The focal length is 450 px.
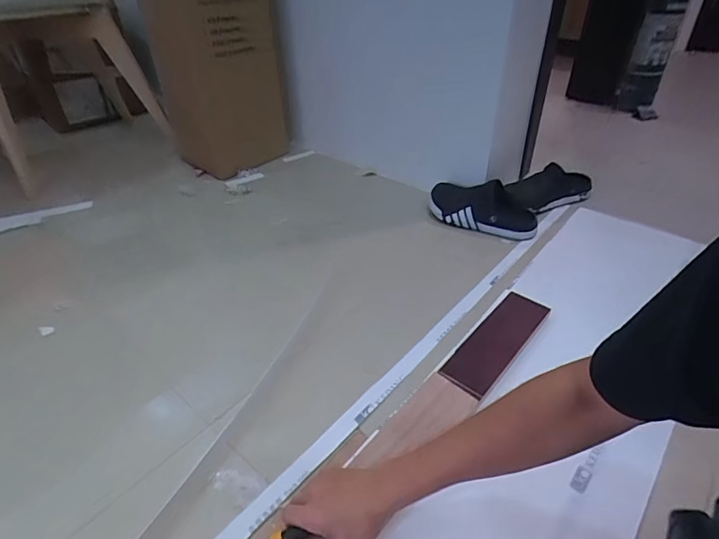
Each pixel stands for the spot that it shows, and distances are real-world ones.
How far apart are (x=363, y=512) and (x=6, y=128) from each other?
1.355 m

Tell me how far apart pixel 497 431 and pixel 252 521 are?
34.6 centimetres

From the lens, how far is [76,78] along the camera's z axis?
63.76 inches

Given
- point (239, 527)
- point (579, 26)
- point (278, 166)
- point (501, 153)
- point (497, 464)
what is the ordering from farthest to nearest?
point (579, 26) > point (278, 166) > point (501, 153) > point (239, 527) > point (497, 464)

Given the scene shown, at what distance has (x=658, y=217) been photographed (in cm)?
164.2

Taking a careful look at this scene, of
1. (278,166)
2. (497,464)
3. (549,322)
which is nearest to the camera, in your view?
(497,464)

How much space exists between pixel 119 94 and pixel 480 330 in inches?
62.97

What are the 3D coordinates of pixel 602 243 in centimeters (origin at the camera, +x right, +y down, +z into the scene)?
(57.3, -6.2, 105.7)

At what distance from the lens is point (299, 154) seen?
4.788 ft

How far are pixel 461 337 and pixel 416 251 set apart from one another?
0.377 m

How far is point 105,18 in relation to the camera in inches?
50.20

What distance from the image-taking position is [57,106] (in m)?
1.714

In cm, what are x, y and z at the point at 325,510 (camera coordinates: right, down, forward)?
(-3.6, 25.4, 47.3)

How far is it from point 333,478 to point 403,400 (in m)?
0.235

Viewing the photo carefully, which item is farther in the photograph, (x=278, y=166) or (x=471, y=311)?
(x=278, y=166)

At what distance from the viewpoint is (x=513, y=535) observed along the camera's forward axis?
1.783 ft

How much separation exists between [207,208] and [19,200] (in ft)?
1.913

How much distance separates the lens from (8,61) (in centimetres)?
160.6

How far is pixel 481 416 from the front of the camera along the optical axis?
0.443m

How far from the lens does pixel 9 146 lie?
4.008 ft

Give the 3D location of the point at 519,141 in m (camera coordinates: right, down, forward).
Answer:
(0.452, -0.363, 1.262)

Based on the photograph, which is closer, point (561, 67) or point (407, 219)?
point (407, 219)

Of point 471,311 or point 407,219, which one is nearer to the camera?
point 471,311
